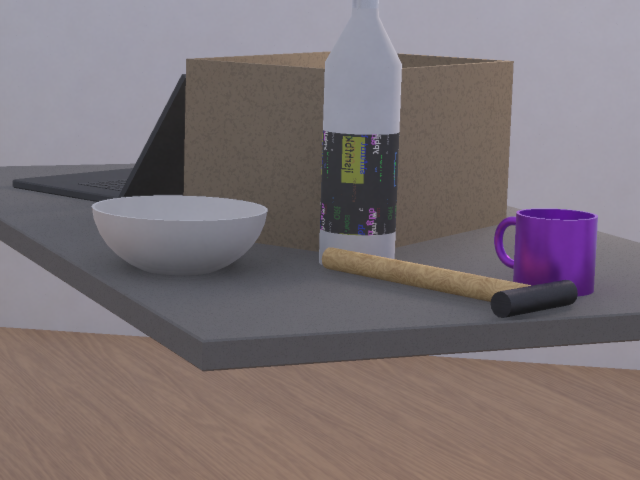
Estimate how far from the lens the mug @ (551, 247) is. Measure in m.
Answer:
It's roughly 1.91 m from the lens.
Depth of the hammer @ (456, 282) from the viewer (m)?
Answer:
Close to 1.89 m.
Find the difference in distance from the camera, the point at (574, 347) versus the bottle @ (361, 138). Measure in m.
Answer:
The point at (574, 347) is farther by 3.14 m.
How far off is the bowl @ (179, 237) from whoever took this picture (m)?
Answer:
Estimated at 1.91 m.
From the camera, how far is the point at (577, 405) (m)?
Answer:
Its depth is about 4.70 m.
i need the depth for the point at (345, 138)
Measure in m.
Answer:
About 2.02 m.
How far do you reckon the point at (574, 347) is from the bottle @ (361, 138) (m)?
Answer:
It's about 3.24 m.
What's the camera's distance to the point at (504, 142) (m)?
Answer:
2.41 m.
